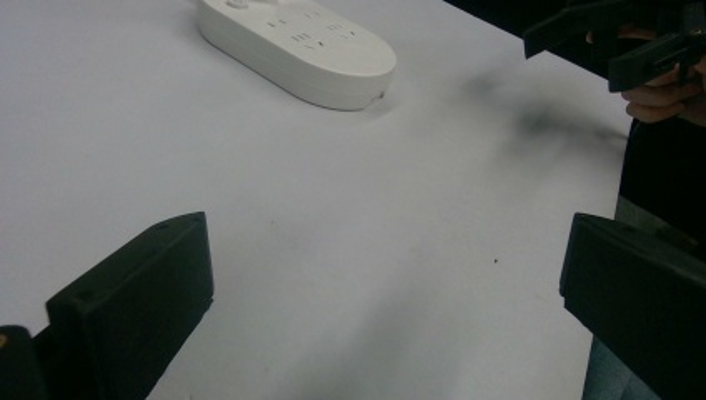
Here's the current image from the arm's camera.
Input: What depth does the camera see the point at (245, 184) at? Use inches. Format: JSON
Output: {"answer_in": 7.9}
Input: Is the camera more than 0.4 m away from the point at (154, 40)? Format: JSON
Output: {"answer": false}
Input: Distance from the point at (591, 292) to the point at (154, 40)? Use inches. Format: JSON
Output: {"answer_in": 12.4}
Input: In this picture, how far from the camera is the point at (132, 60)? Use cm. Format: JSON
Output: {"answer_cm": 24.9}
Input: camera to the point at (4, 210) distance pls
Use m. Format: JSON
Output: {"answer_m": 0.155}
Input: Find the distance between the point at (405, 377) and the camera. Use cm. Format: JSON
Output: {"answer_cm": 15.2}
